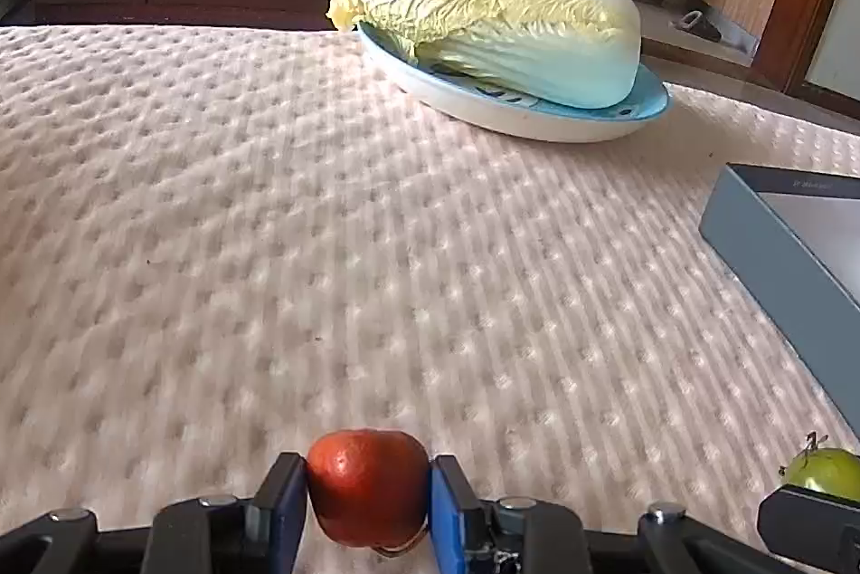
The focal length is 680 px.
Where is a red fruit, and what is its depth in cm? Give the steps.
Location: (367, 474)
Edges: (368, 429), (368, 546)
Span in pixels = 546 − 429 = 117 px
Physical span ≈ 2.7 cm
Depth = focal length × physical span ÷ span in pixels = 680 × 2.7 ÷ 117 = 15.7 cm
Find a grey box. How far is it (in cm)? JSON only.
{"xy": [784, 229], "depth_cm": 26.5}
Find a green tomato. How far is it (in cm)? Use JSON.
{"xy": [829, 471], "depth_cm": 14.5}
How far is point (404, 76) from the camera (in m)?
0.356
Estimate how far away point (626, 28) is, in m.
0.363
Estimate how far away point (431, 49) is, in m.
0.391
